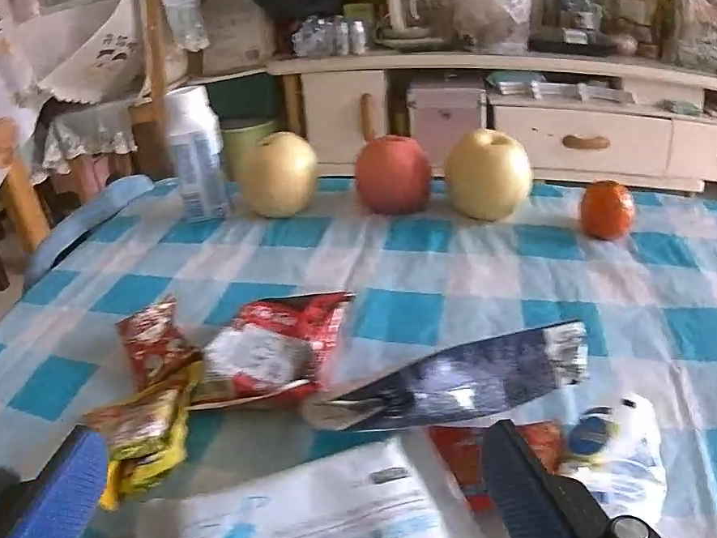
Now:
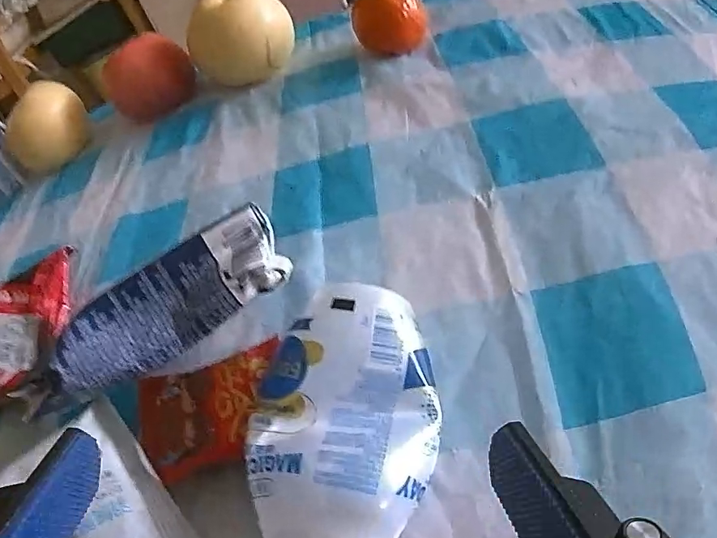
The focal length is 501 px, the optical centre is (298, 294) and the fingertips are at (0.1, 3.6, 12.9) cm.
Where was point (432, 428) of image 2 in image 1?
[662, 496]
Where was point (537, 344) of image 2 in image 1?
[707, 461]
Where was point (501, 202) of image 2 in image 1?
[686, 369]
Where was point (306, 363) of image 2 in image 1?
[607, 435]
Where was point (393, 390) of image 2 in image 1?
[648, 465]
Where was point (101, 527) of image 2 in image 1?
[414, 535]
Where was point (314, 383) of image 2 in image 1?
[611, 450]
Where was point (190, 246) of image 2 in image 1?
[534, 335]
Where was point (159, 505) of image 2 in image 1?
[459, 524]
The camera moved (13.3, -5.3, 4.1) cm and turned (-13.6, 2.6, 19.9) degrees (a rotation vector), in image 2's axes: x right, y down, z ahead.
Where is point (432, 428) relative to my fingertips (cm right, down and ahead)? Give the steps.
Same point in image 1: (662, 496)
Lens distortion: too large to triangulate
Depth by eye: about 14.9 cm
Right of the camera: about 4.2 cm
Down from the camera: about 4.2 cm
From the fingertips = (right, down, depth) - fingertips = (4.2, 4.2, 14.9) - (0.1, 3.6, 12.9) = (4.1, 0.6, 2.0) cm
Would the fingertips close on that exact spot? no
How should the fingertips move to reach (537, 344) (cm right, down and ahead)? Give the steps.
Same point in image 1: (707, 461)
Lens distortion: noticeable, but triangulation still works here
Without the rotation = (707, 461) rotated by (13.6, -2.6, -19.9) degrees = (675, 200)
Disparity in y = 200 - 344 = -144 px
Pixels from centre = 200 - 294 = -94 px
Depth = (focal length * move down - pixels from centre * move ahead) / disparity = (501 * (-5.3) - (-94) * 4.1) / (-144) = (-2655.3 - (-385.4)) / (-144) = -2269.9 / (-144) = 15.8 cm
Right of the camera: about 8.2 cm
Down from the camera: about 1.7 cm
From the fingertips = (right, down, depth) - fingertips = (8.2, 1.7, 15.8) - (0.1, 3.6, 12.9) = (8.1, -1.9, 2.9) cm
Would the fingertips close on that exact spot? no
